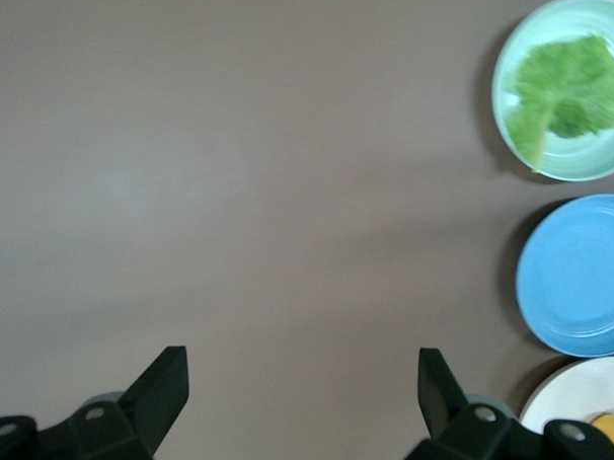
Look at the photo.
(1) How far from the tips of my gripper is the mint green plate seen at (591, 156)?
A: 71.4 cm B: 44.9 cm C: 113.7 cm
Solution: B
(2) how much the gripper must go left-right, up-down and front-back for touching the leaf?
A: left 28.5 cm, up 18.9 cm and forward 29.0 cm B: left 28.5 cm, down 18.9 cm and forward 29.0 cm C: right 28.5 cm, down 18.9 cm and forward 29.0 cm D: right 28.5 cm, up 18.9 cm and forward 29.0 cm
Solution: D
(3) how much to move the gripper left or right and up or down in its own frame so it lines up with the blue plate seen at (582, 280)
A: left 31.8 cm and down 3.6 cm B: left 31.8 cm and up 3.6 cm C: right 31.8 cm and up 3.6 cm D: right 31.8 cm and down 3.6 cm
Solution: D
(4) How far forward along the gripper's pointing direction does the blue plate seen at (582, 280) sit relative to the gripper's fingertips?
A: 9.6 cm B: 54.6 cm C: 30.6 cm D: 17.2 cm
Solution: C
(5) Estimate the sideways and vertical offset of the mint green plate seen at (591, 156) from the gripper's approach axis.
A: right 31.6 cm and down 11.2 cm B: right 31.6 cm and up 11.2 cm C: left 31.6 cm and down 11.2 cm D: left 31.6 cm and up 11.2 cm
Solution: B
